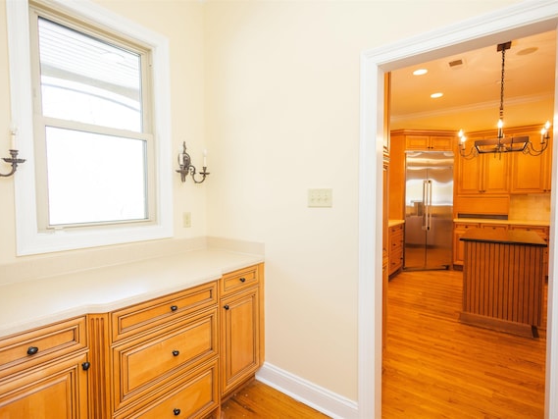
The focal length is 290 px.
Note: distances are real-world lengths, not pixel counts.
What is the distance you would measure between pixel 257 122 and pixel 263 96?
0.18 m

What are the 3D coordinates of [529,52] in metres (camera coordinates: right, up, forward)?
(2.70, 1.69, 3.20)

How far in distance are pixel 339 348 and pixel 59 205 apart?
6.19 ft

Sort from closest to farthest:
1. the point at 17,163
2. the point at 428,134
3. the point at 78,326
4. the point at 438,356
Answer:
the point at 78,326 → the point at 17,163 → the point at 438,356 → the point at 428,134

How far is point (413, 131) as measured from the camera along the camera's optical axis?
5247 mm

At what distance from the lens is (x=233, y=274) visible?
6.11 feet

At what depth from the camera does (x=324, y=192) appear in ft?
5.97

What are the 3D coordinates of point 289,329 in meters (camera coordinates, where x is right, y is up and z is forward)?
(0.07, -0.83, 2.01)

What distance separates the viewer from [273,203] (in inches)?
81.3

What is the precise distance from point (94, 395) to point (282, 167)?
61.6 inches

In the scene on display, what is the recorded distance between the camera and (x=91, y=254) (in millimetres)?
1746

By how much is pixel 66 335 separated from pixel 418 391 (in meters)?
2.16

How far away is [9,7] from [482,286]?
13.9 ft

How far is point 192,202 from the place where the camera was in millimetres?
2354

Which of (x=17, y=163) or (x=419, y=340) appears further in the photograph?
(x=419, y=340)

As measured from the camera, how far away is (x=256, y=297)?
81.1 inches

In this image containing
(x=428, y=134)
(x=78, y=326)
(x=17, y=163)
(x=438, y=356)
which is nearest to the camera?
(x=78, y=326)

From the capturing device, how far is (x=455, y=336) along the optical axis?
2.84 meters

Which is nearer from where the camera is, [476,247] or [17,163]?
[17,163]

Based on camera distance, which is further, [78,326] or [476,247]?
[476,247]

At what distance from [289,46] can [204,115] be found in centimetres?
90

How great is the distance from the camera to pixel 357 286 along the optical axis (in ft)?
5.63

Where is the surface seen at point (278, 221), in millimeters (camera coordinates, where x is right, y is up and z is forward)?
(-9, -83, 2045)
